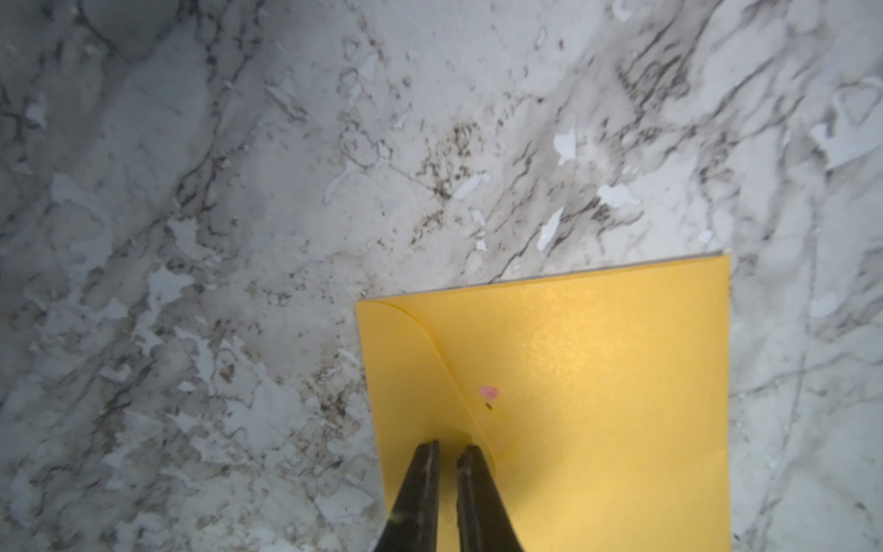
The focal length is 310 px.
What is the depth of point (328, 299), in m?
0.091
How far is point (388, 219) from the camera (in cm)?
8.8
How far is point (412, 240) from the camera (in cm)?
8.9
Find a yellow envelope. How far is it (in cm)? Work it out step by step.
Pixel: (597, 382)
Edges: (370, 404), (726, 403)
Size in the image = sqrt((726 - 370)^2 + (404 - 403)^2) = 356 px
Real size ≈ 10.8 cm
Depth = focal length * real size / size in the image = 310 * 10.8 / 356 = 9.4 cm
